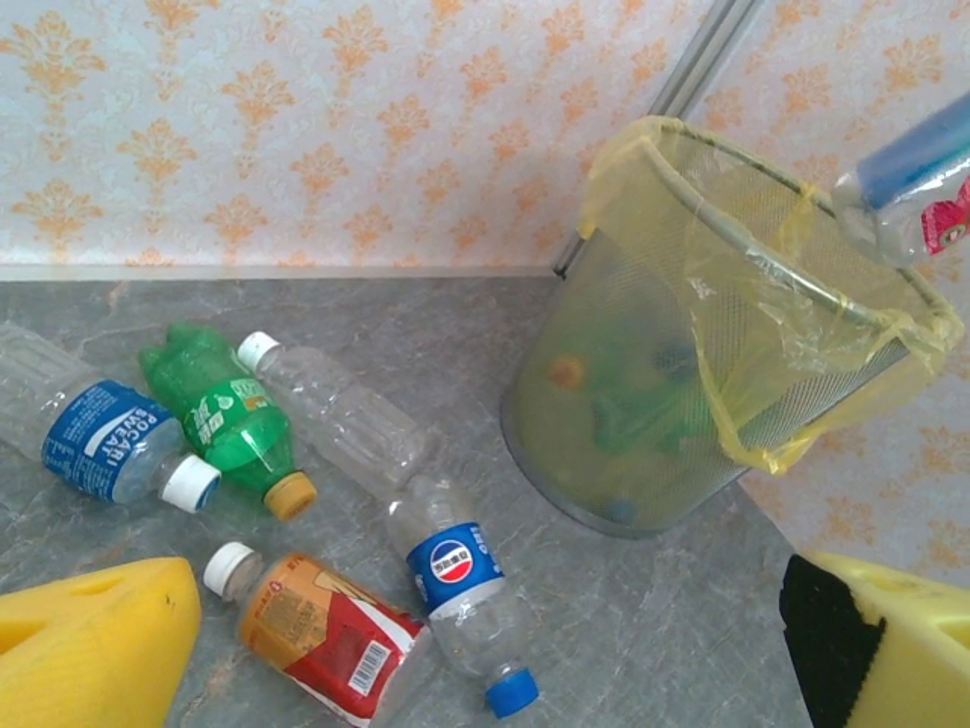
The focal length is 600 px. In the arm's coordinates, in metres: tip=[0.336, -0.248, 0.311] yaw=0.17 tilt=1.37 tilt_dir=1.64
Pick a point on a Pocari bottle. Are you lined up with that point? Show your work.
Pocari bottle: pixel (99, 440)
Spot straight below the gripper: below the image
Gap right in the image ≈ -0.131 m
Gap up in the image ≈ 0.182 m
Image right, in the arm's axes = (cos(yaw), sin(yaw)) = (cos(0.17), sin(0.17)) = (0.986, 0.169)
Image up, in the arm's axes = (-sin(yaw), cos(yaw)) = (-0.169, 0.986)
Move = gap right × image right + gap up × image up = -0.131 × (0.986, 0.169) + 0.182 × (-0.169, 0.986) = (-0.160, 0.157) m
Target = tip + move = (0.336, -0.248) + (-0.160, 0.157) = (0.176, -0.091) m
Length of the move = √((-0.160)² + 0.157²) = 0.224 m
Lined up (within 0.02 m)? 0.224 ≥ 0.02, so no
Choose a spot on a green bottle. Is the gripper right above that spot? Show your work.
Green bottle: pixel (228, 422)
Spot straight below the gripper: below the image
Gap right in the image ≈ -0.071 m
Gap up in the image ≈ 0.222 m
Image right, in the arm's axes = (cos(yaw), sin(yaw)) = (cos(0.17), sin(0.17)) = (0.986, 0.169)
Image up, in the arm's axes = (-sin(yaw), cos(yaw)) = (-0.169, 0.986)
Move = gap right × image right + gap up × image up = -0.071 × (0.986, 0.169) + 0.222 × (-0.169, 0.986) = (-0.108, 0.207) m
Target = tip + move = (0.336, -0.248) + (-0.108, 0.207) = (0.228, -0.041) m
Length of the move = √((-0.108)² + 0.207²) = 0.233 m
Lined up (within 0.02 m)? 0.233 ≥ 0.02, so no
